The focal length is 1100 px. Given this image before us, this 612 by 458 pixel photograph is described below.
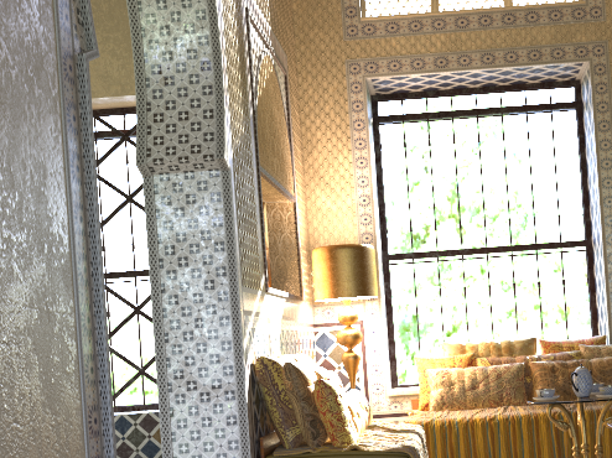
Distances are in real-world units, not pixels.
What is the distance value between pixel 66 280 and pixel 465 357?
341 inches

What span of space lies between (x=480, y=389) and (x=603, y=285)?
2.24 metres

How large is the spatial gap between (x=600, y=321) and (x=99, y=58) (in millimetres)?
7204

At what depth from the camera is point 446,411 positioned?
41.2ft

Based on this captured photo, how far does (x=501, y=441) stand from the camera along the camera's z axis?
12.0m

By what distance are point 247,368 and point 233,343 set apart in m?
0.37

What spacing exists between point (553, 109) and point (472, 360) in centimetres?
378

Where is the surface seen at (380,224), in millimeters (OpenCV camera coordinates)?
(1004, -57, 14739)

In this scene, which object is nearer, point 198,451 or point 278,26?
point 198,451

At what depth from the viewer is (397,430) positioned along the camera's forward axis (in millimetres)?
10810

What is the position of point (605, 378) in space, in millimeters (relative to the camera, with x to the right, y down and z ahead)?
(3495, 1734, 12482)

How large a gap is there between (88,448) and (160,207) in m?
4.09

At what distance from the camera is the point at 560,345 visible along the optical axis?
13171 mm

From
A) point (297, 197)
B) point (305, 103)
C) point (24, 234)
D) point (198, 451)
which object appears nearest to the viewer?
point (24, 234)

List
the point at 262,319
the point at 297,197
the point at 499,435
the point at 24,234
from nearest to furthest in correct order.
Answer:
1. the point at 24,234
2. the point at 262,319
3. the point at 499,435
4. the point at 297,197

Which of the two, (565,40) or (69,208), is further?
(565,40)

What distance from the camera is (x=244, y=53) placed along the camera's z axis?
10.3 meters

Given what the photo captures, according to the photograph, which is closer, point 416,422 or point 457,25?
point 416,422

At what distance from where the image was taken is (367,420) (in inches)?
425

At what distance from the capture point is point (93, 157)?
18.0ft

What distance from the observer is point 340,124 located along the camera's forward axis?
14.0 m

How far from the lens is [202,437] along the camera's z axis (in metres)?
8.77

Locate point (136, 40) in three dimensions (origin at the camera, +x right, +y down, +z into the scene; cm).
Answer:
(-132, -148, 910)
